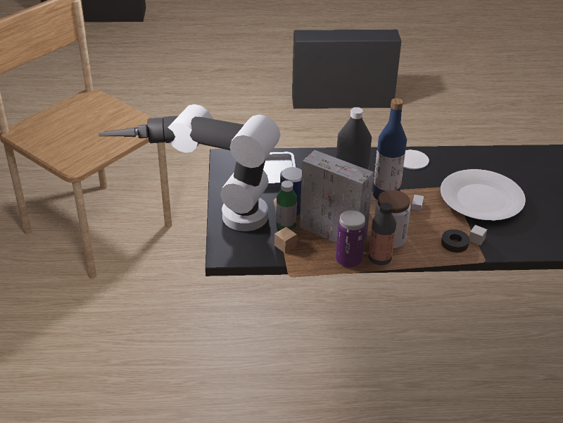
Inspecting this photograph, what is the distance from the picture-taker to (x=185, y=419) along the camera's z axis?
249.3 cm

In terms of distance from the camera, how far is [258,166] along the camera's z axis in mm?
2065

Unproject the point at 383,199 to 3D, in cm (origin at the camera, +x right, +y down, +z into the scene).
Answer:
(25.6, -2.9, 206.9)

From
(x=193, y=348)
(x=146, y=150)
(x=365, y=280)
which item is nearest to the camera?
(x=193, y=348)

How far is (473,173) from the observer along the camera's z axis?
236.4cm

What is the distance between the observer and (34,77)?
4097 millimetres

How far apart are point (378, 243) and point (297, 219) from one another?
274 millimetres

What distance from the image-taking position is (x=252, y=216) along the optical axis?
2.166 m

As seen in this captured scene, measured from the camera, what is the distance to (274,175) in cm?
236.5

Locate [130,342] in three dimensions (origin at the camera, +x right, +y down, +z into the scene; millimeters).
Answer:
(-502, 436, 2729)

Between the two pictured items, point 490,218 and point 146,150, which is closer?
point 490,218

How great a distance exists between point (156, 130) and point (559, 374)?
4.943ft

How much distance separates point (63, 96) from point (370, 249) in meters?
2.363

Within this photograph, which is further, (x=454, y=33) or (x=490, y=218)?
(x=454, y=33)

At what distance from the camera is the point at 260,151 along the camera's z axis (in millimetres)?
1996

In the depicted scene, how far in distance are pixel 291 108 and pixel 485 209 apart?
179.8 cm

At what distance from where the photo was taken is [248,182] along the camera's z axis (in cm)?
209.4
